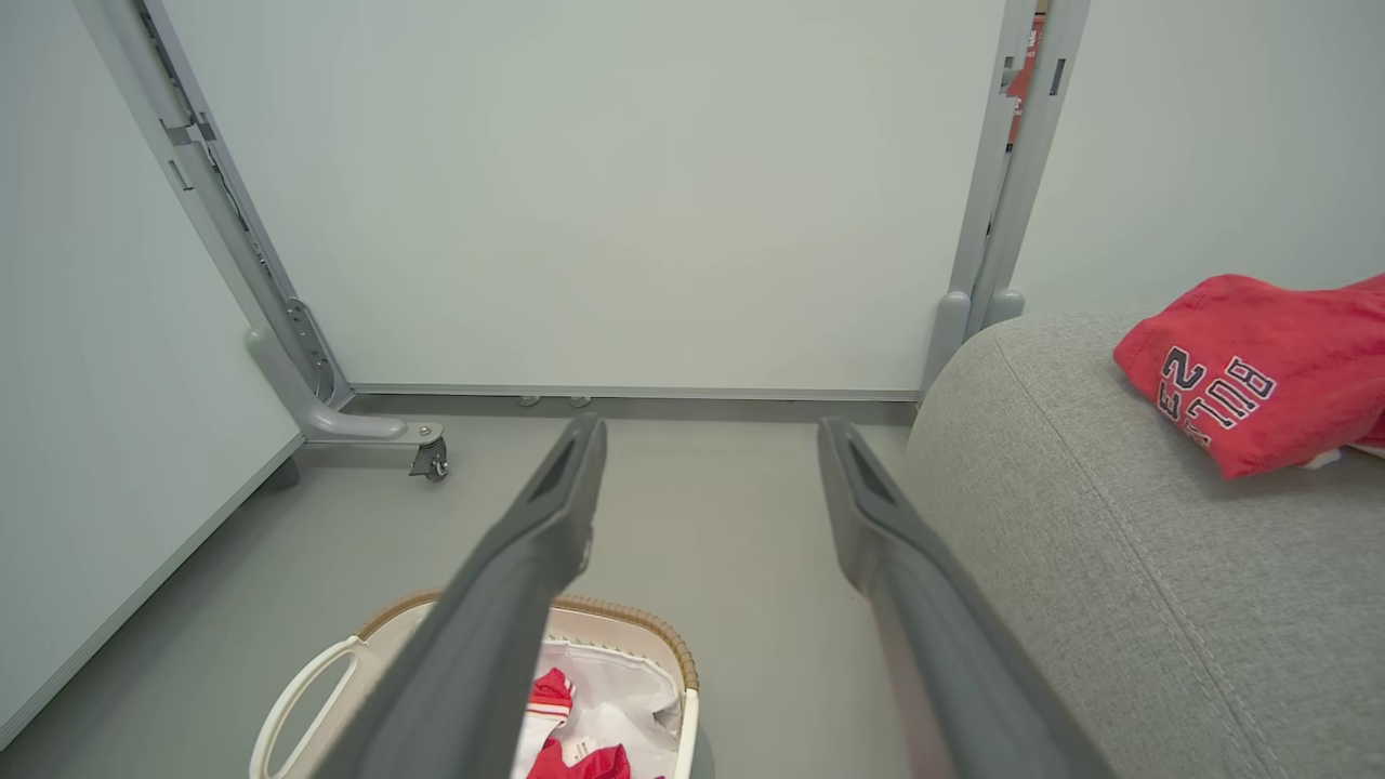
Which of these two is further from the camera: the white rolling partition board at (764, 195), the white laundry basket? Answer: Looks like the white rolling partition board.
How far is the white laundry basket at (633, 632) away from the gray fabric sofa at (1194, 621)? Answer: Best guess: 35.7 cm.
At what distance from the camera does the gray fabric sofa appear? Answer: Estimated at 21.7 cm.
